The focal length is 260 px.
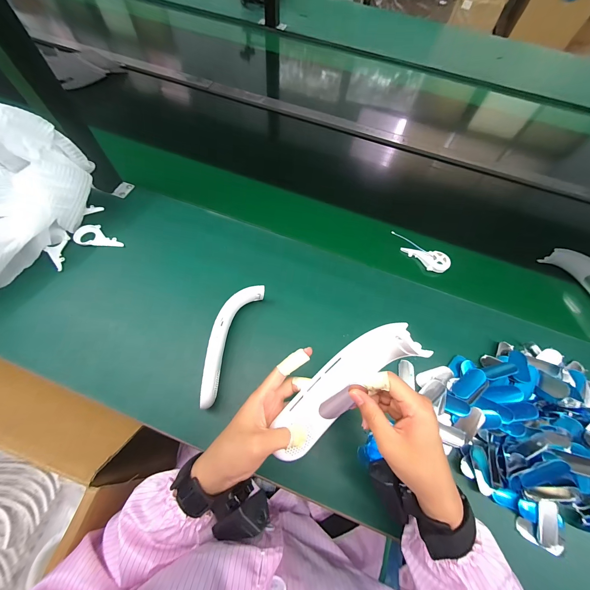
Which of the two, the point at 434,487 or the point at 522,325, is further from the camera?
the point at 522,325

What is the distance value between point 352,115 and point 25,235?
1.565m

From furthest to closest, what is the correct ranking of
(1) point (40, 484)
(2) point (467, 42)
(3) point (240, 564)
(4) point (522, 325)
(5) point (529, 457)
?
(2) point (467, 42) > (1) point (40, 484) > (4) point (522, 325) > (5) point (529, 457) > (3) point (240, 564)

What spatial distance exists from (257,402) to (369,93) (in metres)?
1.648

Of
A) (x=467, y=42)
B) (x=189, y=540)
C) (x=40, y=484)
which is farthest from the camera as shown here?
(x=467, y=42)

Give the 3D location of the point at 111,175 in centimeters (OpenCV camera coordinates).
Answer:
(-38.0, -24.7, 53.9)

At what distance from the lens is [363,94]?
137.0cm

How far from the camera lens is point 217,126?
1.777m

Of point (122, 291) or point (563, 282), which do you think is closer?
point (122, 291)

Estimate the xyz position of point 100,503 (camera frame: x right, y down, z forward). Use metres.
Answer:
(-0.229, 0.246, 0.307)

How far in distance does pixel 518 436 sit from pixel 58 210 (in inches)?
31.80

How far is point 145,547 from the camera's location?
0.837 feet

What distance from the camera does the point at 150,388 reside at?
39.6 cm

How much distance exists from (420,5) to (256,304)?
149.3cm

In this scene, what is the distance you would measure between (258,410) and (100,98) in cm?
118.4

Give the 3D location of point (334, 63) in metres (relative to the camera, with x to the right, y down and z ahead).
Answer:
(0.191, -1.131, 1.270)

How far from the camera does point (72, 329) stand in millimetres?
424

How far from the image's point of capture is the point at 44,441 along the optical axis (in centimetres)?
50.0

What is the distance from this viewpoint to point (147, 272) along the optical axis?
1.585 ft

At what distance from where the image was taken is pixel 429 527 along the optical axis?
0.241 meters

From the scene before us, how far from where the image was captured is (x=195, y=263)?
49.6 cm

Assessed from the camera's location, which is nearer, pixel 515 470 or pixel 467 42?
pixel 515 470

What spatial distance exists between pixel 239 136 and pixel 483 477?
6.946 feet
